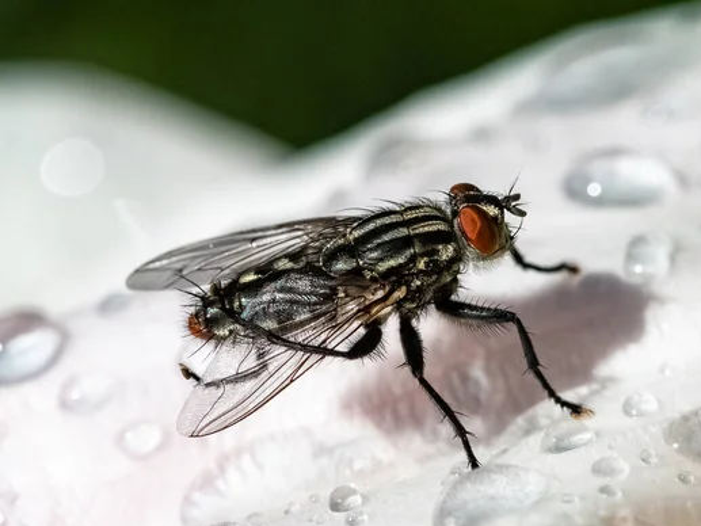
Relative to the camera, the smaller fly at pixel (x=335, y=297) sits at a depth of 6.8 cm.
As the crow flies, the tiny water bead at pixel (x=620, y=179) to the smaller fly at pixel (x=335, y=297) is 1.2 cm.
The tiny water bead at pixel (x=620, y=179) has a depth from the camera of 7.0 cm.
The depth of the water droplet at pixel (x=487, y=498) is 5.6 cm.
